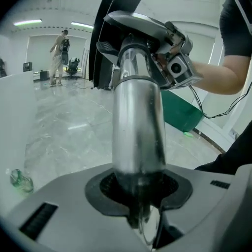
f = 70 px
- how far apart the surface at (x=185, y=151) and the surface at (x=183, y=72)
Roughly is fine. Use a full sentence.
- A straight line from the surface at (x=185, y=151) to the surface at (x=183, y=72) would be 106cm long.
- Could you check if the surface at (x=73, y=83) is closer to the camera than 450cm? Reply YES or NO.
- YES.
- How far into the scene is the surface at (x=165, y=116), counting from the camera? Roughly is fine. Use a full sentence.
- In this image, the depth of the surface at (x=165, y=116) is roughly 129cm.
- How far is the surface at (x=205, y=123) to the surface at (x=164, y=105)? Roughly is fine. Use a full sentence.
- Measured point to point, the surface at (x=205, y=123) and the surface at (x=164, y=105) are 108cm apart.
